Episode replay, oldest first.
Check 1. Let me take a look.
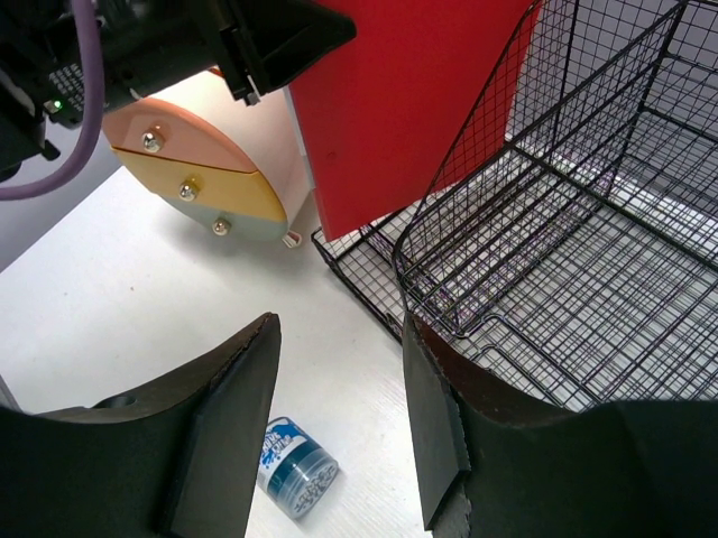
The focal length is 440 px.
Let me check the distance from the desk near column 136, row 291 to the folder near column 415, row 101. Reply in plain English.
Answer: The distance separating the desk near column 136, row 291 and the folder near column 415, row 101 is roughly 48.4 centimeters.
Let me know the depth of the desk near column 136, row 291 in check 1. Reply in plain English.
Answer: The photo places the desk near column 136, row 291 in check 1 at a depth of 63.6 centimeters.
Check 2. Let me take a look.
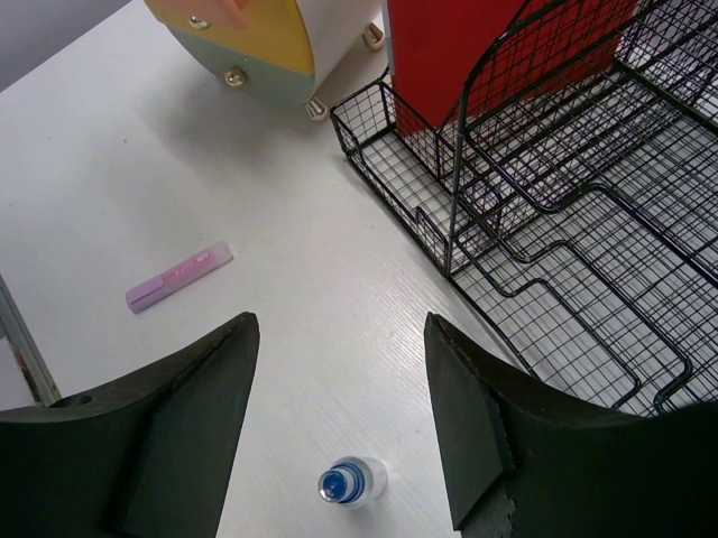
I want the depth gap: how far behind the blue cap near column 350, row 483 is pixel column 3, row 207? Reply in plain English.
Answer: The distance from the camera to pixel column 3, row 207 minus the distance to the blue cap near column 350, row 483 comes out to 30.0 centimeters.
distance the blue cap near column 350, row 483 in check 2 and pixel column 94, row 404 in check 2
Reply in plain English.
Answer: Taking depth into account, the blue cap near column 350, row 483 in check 2 and pixel column 94, row 404 in check 2 are 21.1 centimeters apart.
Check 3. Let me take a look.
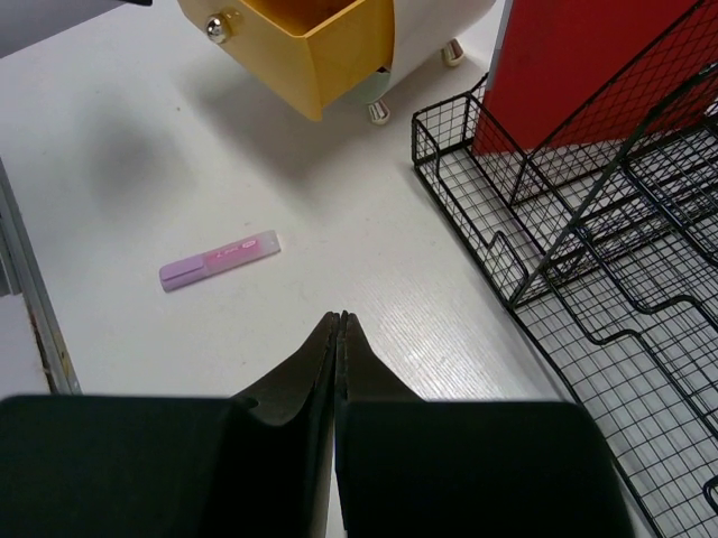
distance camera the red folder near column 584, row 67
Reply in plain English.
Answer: From where the picture was taken, the red folder near column 584, row 67 is about 36.2 centimeters away.
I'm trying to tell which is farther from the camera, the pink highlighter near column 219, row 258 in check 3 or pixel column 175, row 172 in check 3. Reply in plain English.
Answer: Between the pink highlighter near column 219, row 258 in check 3 and pixel column 175, row 172 in check 3, the object deeper in the scene is pixel column 175, row 172 in check 3.
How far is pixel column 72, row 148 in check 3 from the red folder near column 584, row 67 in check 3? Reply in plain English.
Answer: The straight-line distance between pixel column 72, row 148 in check 3 and the red folder near column 584, row 67 in check 3 is 55.3 centimeters.
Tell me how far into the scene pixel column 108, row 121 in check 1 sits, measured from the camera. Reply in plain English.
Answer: Pixel column 108, row 121 in check 1 sits 48.0 centimeters from the camera.
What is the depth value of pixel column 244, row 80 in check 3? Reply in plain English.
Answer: Pixel column 244, row 80 in check 3 has a depth from the camera of 54.4 centimeters.
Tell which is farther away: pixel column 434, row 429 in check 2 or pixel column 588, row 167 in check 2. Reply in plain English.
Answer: Between pixel column 588, row 167 in check 2 and pixel column 434, row 429 in check 2, the one that lies farther from the camera is pixel column 588, row 167 in check 2.
